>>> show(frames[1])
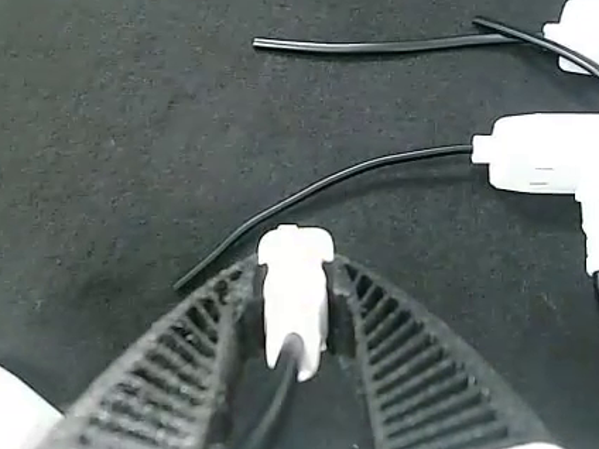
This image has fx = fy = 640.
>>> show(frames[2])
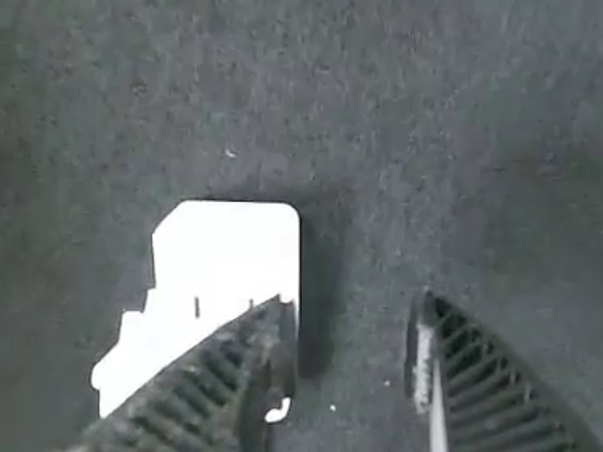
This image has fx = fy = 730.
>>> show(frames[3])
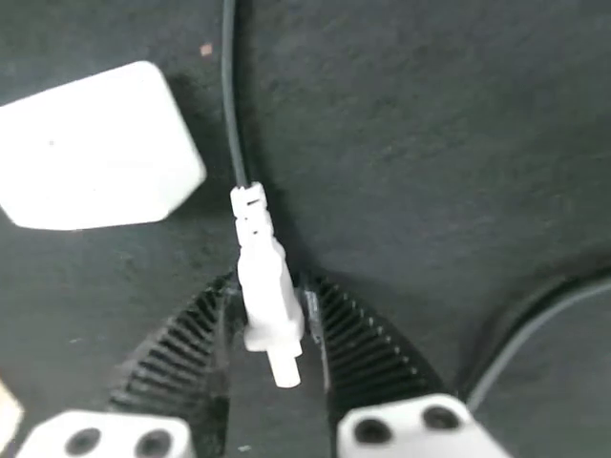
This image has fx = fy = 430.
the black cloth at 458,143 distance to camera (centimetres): 10.0
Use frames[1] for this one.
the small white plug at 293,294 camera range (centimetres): 12.4
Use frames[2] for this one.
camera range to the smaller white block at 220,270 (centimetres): 16.3
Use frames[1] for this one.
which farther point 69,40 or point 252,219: point 69,40
